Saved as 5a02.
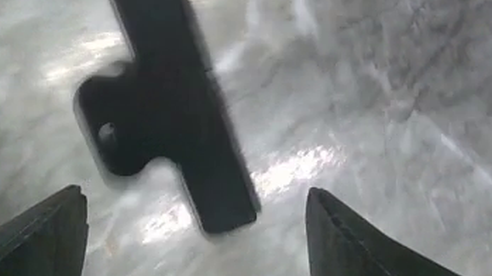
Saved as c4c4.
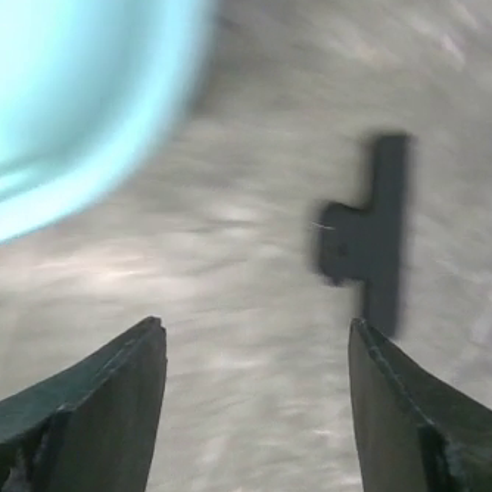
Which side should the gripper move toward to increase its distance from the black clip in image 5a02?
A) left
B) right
B) right
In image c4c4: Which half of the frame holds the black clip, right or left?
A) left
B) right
B) right
